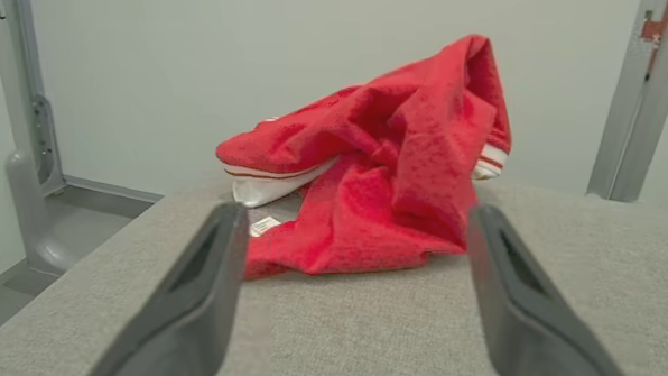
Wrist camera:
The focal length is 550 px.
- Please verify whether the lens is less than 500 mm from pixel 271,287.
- Yep
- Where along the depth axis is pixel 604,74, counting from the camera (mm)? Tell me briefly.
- Somewhere near 729 mm.
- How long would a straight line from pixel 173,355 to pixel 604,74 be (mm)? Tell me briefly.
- Best guess: 781 mm.
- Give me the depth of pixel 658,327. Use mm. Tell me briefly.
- Its depth is about 318 mm.
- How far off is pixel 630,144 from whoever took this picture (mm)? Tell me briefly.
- It's about 755 mm away.
